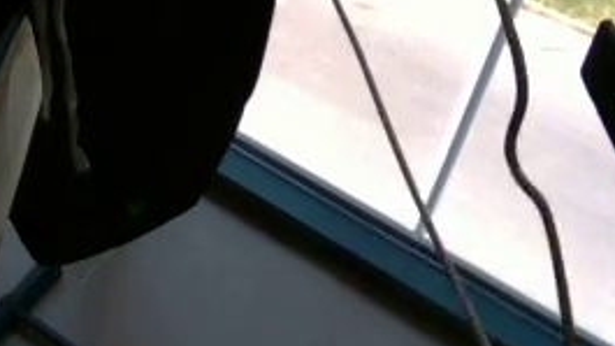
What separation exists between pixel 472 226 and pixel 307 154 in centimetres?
33.4

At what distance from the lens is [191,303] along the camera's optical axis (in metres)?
1.266

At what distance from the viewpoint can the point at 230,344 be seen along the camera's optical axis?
4.031 ft

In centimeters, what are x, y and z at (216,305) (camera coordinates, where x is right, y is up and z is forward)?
(-15.1, -21.7, 127.2)

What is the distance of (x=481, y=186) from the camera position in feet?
4.291

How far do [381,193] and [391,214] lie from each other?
1.65 inches

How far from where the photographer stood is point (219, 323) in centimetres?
125.0

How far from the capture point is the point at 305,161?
4.870 feet

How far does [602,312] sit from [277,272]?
0.550 metres

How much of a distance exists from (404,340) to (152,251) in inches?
17.78

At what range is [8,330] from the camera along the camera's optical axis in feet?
4.040

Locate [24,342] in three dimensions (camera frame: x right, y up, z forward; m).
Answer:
(-0.453, -0.270, 1.209)

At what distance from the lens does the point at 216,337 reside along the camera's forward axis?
4.052 feet

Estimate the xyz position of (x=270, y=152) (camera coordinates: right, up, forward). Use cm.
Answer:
(-7.5, 4.3, 149.7)

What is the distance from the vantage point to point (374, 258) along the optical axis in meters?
1.356

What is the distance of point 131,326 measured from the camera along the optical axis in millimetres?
1229
